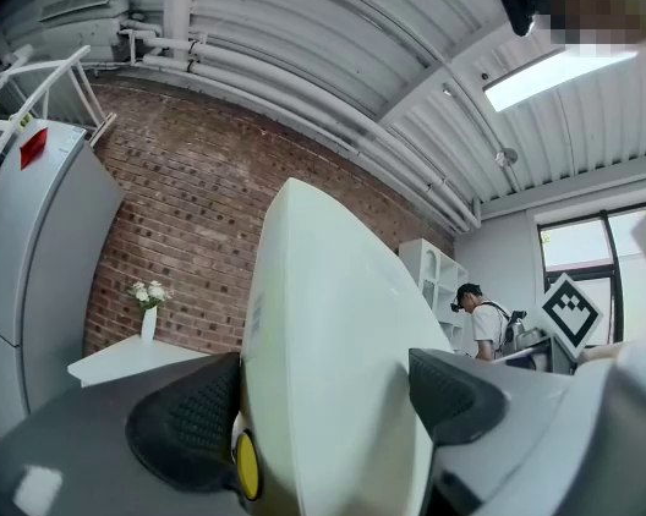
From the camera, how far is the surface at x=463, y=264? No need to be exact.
222 cm.
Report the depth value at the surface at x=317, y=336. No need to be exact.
8 cm.
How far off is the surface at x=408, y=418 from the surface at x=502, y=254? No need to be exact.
288 cm.
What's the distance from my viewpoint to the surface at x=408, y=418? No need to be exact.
7 cm.
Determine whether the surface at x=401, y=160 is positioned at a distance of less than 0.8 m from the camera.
No.
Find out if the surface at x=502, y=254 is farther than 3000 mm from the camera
No.
